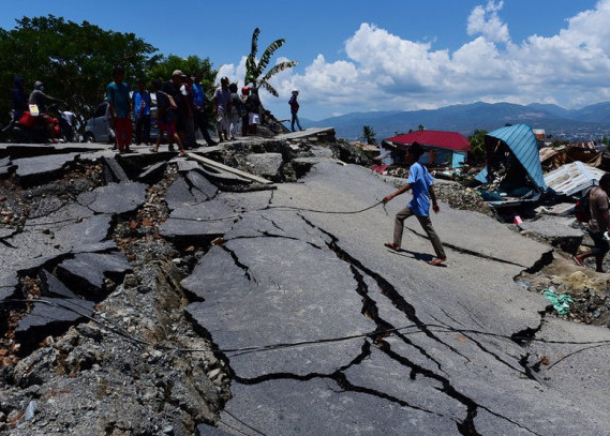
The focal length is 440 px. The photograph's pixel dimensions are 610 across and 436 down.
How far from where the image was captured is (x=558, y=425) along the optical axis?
103 inches

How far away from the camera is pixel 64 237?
205 inches

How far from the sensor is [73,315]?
3.24m

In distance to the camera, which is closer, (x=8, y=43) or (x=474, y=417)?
(x=474, y=417)

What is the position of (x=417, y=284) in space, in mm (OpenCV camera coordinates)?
(1249, 734, 4830)

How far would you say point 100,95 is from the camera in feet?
72.4

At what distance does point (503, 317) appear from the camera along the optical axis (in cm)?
462

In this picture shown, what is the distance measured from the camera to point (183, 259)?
492 cm

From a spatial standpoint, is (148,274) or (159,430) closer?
(159,430)

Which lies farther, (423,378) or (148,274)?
(148,274)

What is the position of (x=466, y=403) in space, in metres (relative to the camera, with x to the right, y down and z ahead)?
(1.05, 1.19, 2.82)

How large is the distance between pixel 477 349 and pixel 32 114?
860cm

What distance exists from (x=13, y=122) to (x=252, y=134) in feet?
17.2

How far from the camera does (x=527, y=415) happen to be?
2729 millimetres

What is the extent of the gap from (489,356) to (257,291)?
209cm

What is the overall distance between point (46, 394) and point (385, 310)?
257 cm

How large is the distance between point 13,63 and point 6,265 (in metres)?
19.6

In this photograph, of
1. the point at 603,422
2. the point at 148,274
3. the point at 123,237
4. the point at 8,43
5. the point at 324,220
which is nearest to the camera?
the point at 603,422

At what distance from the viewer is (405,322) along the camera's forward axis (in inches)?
149

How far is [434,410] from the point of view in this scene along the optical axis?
2708 mm

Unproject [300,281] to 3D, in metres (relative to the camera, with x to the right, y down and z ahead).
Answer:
(-0.04, 0.61, 4.27)

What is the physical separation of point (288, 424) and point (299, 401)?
0.19 metres

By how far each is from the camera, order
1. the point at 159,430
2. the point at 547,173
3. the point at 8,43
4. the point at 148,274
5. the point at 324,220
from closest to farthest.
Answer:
the point at 159,430 → the point at 148,274 → the point at 324,220 → the point at 547,173 → the point at 8,43
